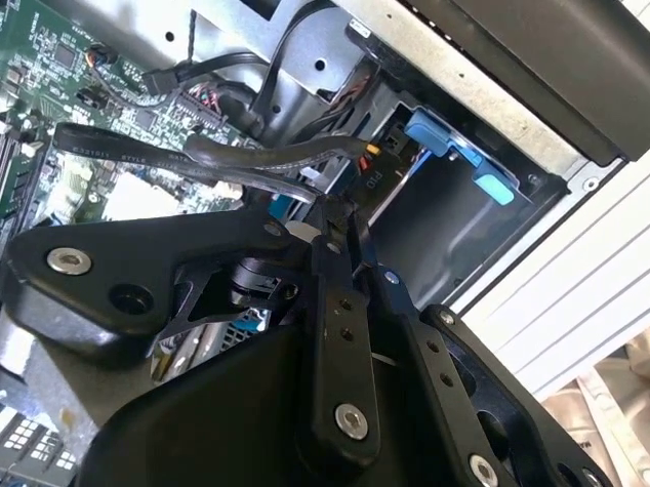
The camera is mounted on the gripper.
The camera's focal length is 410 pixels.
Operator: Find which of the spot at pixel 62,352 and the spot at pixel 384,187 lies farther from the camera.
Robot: spot at pixel 384,187
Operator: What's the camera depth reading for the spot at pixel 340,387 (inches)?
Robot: 2.7
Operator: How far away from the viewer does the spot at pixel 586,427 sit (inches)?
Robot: 20.7
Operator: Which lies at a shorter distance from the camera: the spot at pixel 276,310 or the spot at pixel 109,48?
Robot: spot at pixel 276,310
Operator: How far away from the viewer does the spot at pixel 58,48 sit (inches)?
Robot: 10.1
